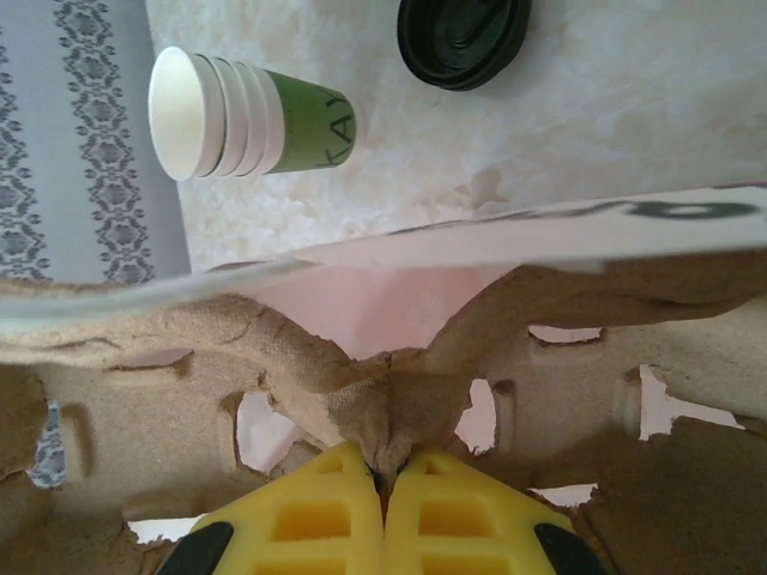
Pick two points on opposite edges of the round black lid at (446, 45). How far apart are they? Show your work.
Physical size ~ 8.3 cm
Edges: (399, 45), (520, 45)
Apparent size = 520 - 399 = 121 px
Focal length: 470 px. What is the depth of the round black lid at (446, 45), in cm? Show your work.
Depth = focal length * physical size / apparent size = 470 * 8.3 / 121 = 32.2 cm
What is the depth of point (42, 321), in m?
0.082
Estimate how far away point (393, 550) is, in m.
0.058
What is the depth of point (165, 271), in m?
0.739
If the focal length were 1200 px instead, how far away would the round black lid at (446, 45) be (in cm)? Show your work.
Depth = focal length * physical size / apparent size = 1200 * 8.3 / 121 = 82.3 cm
